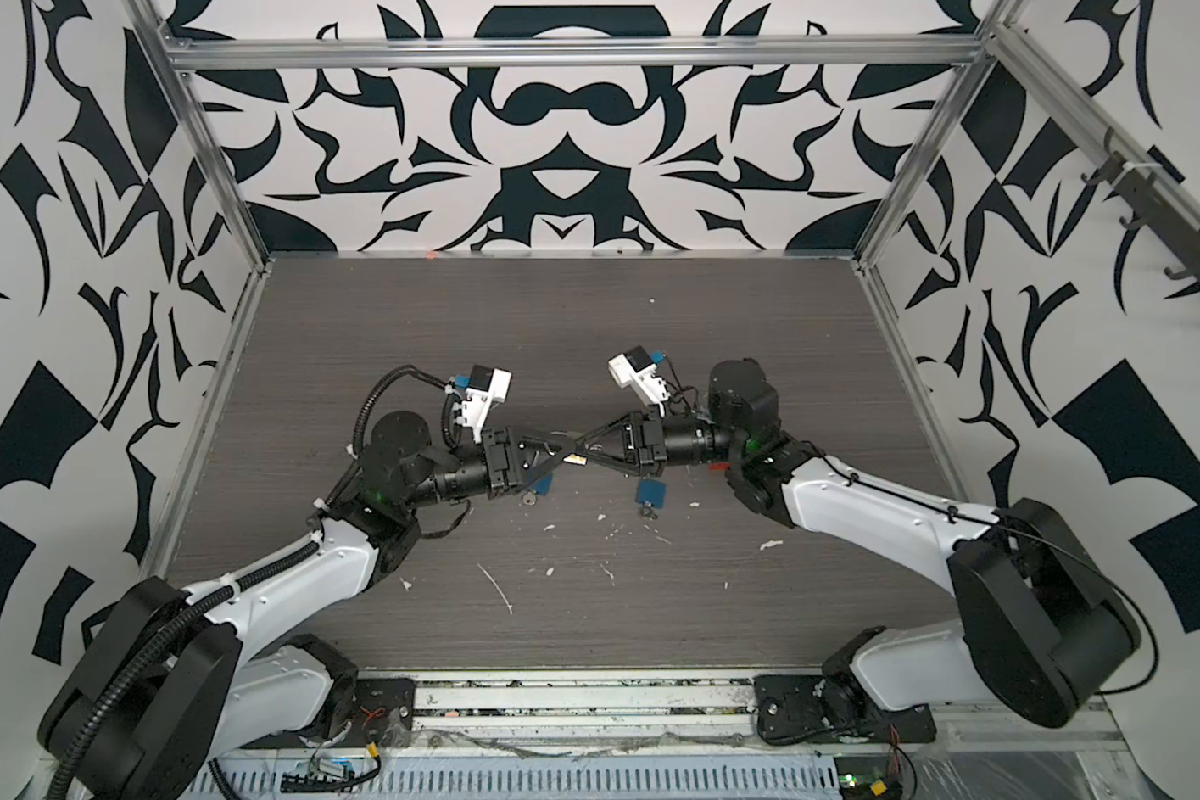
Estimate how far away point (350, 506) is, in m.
0.651
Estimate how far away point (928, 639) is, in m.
0.568
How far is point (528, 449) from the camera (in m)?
0.690
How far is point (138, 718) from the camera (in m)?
0.422
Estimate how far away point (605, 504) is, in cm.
92.7
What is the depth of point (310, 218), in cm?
121.4
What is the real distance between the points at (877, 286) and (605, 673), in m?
0.916
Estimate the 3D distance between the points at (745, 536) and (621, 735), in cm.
30.3
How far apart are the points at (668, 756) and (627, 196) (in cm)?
86.3
